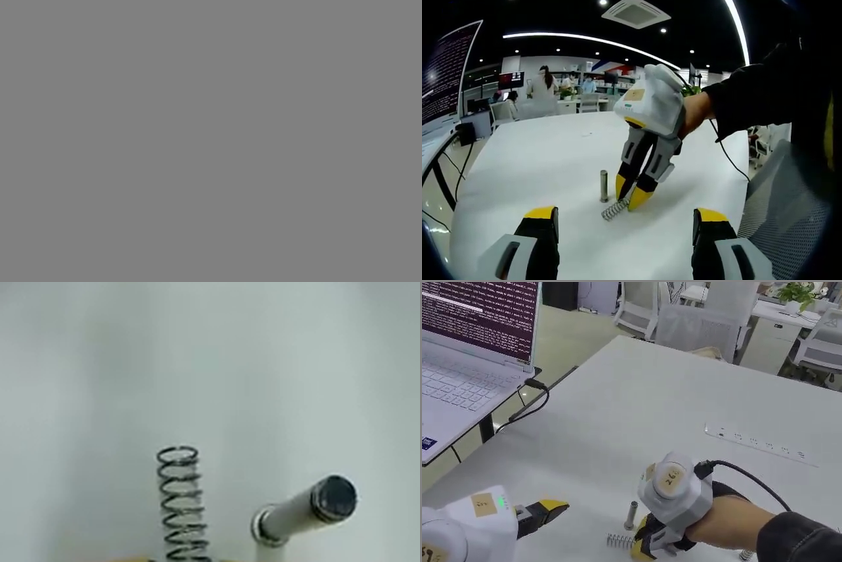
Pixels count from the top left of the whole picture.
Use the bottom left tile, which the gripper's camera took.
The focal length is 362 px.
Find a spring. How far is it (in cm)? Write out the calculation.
Pixel: (178, 497)
Edge pixels: (160, 520), (203, 516)
Size in the image = √((203 - 160)² + (520 - 516)²) = 43 px
Actual size ≈ 1.6 cm
Distance from the camera = focal length · actual size / size in the image = 362 · 1.6 / 43 = 13.5 cm
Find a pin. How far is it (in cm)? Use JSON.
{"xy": [304, 508], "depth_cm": 9.0}
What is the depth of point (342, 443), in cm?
15.0
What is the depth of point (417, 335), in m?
0.18
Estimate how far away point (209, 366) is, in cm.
16.4
